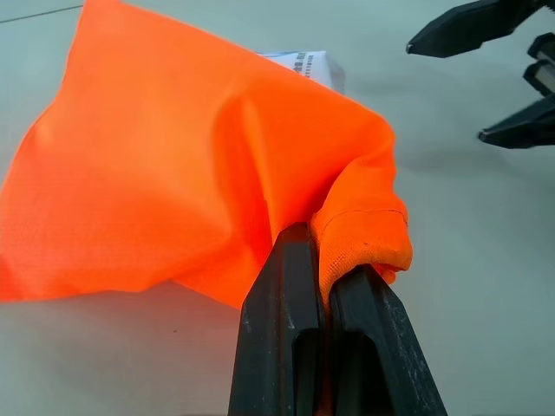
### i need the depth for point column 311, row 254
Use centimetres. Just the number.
7.2

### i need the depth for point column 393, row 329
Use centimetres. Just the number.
6.0

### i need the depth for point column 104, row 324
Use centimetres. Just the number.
12.3

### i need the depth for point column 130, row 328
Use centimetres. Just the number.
12.3

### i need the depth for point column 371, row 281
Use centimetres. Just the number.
6.6

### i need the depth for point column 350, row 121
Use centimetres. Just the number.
10.1

